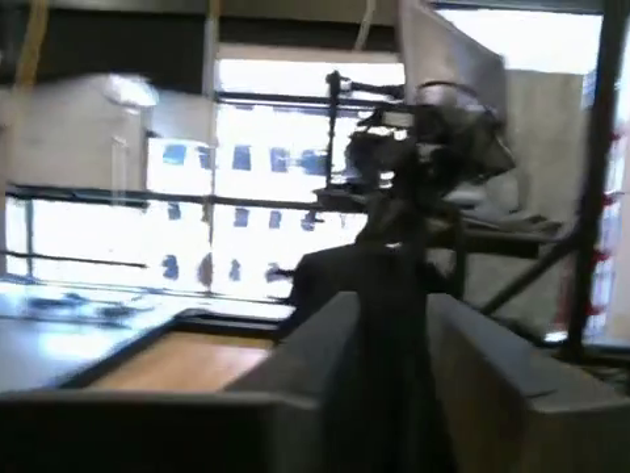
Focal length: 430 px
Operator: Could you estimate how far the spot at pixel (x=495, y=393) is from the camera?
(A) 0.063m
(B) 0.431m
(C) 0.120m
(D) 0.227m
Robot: (A)
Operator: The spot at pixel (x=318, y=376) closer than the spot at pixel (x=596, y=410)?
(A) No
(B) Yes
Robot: (A)
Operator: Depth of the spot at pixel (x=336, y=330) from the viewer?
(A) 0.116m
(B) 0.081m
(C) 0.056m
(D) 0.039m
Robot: (B)
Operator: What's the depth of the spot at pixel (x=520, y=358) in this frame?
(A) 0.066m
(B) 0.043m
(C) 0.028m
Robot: (A)
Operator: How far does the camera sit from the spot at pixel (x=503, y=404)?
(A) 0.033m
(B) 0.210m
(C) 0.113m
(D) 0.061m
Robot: (D)
